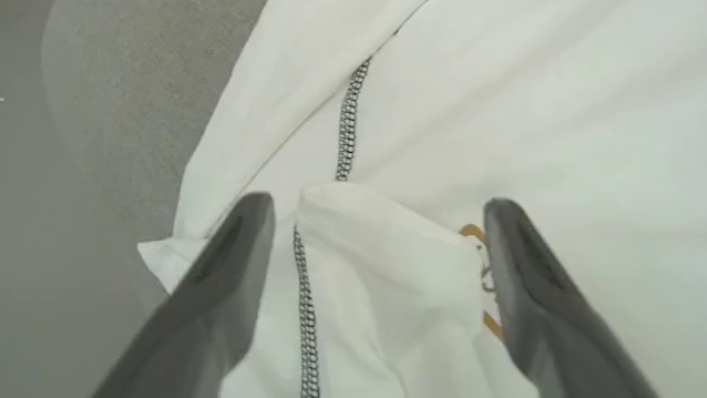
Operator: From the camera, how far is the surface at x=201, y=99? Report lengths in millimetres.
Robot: 241 mm
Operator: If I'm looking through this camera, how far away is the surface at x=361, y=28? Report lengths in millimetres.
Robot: 209 mm
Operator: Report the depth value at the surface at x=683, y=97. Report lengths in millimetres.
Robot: 152 mm
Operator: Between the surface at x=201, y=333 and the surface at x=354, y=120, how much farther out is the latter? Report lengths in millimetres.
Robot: 119 mm
